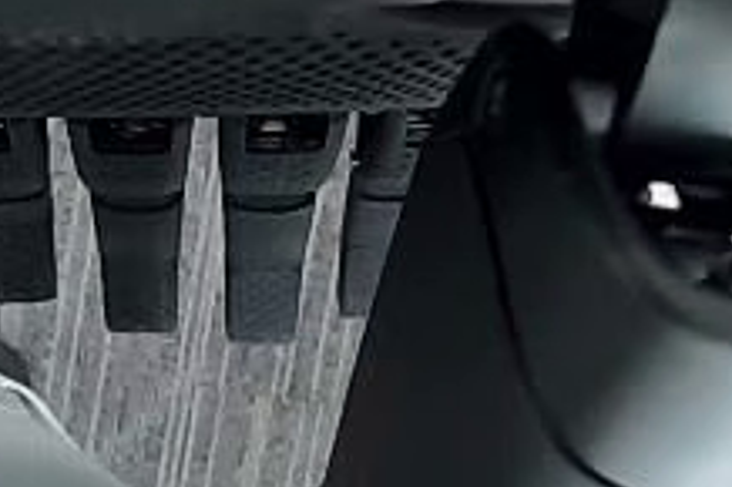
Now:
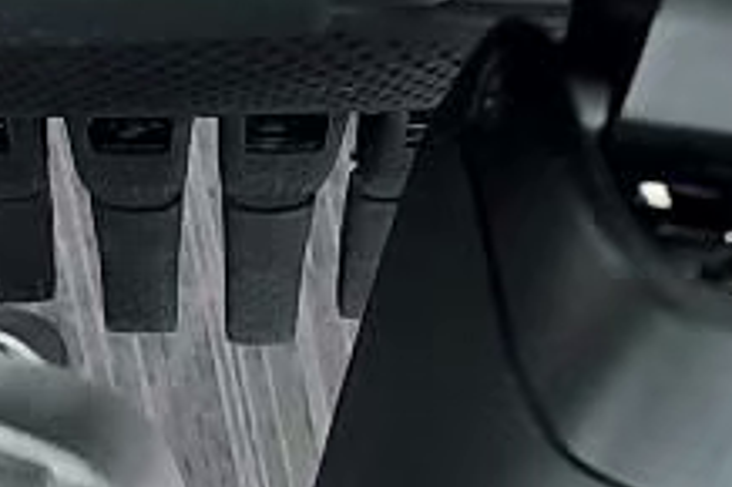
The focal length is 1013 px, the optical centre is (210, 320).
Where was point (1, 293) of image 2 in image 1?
on the gripper
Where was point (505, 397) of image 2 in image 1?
on the gripper
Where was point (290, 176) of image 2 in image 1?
on the gripper
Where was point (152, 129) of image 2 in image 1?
on the gripper
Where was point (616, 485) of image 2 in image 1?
on the gripper
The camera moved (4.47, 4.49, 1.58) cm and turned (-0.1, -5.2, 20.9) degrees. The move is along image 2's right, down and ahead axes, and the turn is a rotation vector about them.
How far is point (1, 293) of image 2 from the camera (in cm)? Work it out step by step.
Match in image 1: it moves with the camera, so can't triangulate
Depth by eye ~ 18.9 cm
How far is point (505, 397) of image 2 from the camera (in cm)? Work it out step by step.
Match in image 1: it moves with the camera, so can't triangulate
Depth by eye ~ 6.3 cm
